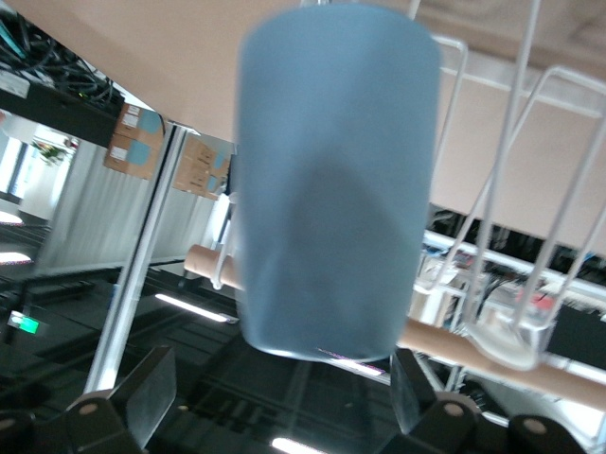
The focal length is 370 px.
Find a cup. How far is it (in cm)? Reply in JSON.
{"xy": [335, 180], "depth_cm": 10.8}
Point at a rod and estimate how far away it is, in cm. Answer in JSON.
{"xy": [445, 340], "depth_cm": 16.6}
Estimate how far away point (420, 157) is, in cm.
11.3
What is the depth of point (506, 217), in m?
0.699
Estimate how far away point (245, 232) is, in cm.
12.1
